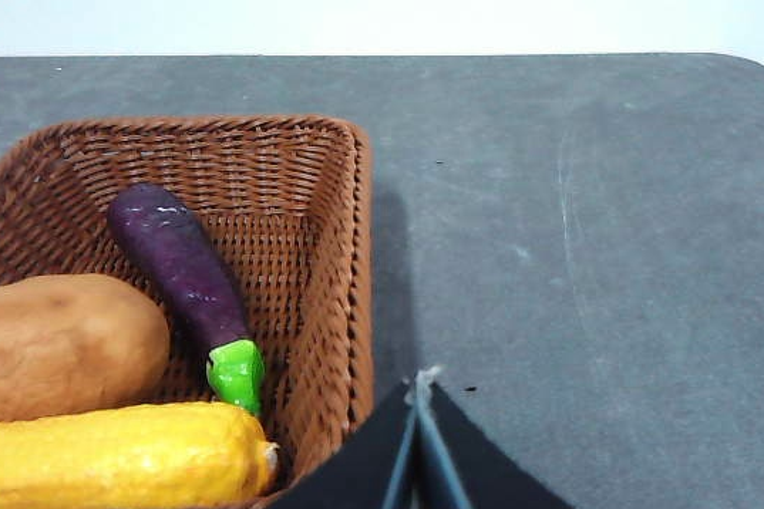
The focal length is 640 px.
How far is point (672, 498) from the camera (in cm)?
25.0
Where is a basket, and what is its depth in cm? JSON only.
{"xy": [339, 275], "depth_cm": 25.5}
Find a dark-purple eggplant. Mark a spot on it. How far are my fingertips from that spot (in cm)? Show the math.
Where the fingertips would meet: pixel (424, 394), depth ≈ 13.4 cm
Dark-purple eggplant: pixel (188, 280), depth ≈ 28.1 cm
Ahead = object depth - fingertip depth = 28.1 - 13.4 = 14.7 cm
Right of the fingertips ≈ -10.3 cm
Down from the fingertips ≈ -2.2 cm
Distance = √(ahead² + right² + down²) = √(14.7² + (-10.3)² + (-2.2)²) = 18.1 cm
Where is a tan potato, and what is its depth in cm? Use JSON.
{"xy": [50, 347], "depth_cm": 22.0}
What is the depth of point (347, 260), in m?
0.26
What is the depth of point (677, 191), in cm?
45.7
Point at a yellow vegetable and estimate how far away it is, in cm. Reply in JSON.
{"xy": [100, 461], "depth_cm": 19.7}
